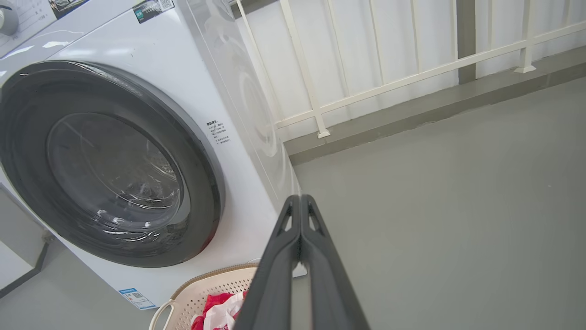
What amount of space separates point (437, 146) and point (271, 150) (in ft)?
2.413

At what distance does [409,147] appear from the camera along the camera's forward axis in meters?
1.002

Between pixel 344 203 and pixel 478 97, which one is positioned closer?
pixel 344 203

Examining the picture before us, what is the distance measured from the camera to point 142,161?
49.1 centimetres

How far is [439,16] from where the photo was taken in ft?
3.585

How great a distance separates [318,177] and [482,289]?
70.4cm

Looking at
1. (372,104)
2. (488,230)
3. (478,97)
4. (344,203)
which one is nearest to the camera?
(488,230)

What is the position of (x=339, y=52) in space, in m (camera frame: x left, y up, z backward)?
(-0.254, 0.568, -1.149)

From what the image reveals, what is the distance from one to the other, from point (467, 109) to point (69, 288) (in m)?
2.079

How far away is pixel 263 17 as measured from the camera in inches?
41.86

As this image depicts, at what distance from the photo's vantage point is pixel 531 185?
0.594 metres

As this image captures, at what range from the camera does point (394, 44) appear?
44.95 inches

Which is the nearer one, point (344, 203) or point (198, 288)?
point (198, 288)

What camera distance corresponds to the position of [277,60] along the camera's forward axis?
1.154 meters

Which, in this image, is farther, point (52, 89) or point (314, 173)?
point (314, 173)

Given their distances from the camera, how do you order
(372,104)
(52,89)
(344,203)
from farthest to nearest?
(372,104) > (344,203) > (52,89)

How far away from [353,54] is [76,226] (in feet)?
4.192

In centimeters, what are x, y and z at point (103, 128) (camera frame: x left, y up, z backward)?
(37.3, 7.0, -44.0)

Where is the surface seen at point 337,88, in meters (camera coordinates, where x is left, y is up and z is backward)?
(-0.263, 0.416, -1.244)

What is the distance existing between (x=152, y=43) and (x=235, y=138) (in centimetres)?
20.0

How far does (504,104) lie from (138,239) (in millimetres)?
1506

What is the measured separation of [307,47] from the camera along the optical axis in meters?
1.150

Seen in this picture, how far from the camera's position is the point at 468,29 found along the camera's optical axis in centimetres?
111.2
